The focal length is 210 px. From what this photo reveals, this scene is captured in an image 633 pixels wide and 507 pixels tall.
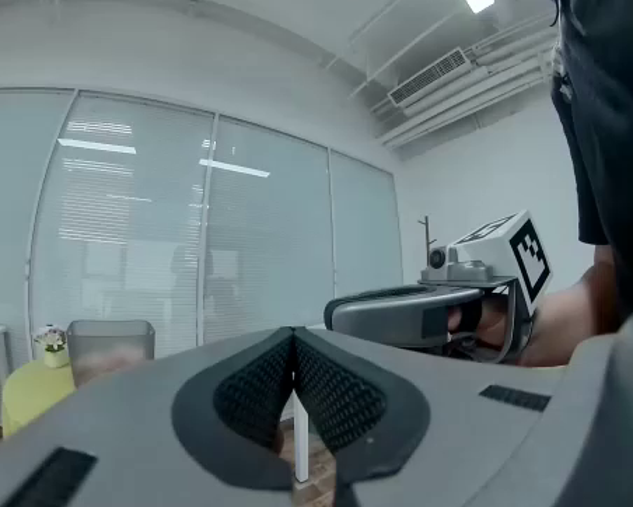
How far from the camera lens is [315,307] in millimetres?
1685

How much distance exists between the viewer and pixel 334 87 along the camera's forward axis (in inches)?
80.77

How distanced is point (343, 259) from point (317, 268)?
0.297 m

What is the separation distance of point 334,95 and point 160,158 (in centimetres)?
198.0

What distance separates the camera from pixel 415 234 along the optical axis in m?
2.387

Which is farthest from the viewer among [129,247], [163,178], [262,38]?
[262,38]

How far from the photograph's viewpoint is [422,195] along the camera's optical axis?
91.73 inches

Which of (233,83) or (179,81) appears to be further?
(233,83)

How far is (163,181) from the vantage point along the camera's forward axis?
1077 mm

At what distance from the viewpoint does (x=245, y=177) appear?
1405mm

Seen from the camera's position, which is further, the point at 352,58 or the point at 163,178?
the point at 352,58

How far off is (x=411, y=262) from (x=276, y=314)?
169.3cm

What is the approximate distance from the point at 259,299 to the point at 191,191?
2.822 feet

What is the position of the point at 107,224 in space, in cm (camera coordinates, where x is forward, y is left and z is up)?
(88.1, 120.4, 13.0)

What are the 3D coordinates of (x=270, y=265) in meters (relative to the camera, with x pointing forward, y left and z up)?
(1.484, 0.321, -0.089)

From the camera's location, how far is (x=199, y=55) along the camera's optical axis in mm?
1165

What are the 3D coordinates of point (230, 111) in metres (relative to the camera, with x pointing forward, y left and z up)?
(1.340, 0.661, 1.107)

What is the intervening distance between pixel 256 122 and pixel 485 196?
228.5cm

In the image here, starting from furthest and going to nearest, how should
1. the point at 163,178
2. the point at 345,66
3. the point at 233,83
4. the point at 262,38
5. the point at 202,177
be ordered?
1. the point at 345,66
2. the point at 262,38
3. the point at 233,83
4. the point at 202,177
5. the point at 163,178

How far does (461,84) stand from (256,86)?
6.101 ft

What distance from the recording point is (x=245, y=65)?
1417mm

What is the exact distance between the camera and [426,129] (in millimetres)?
1902
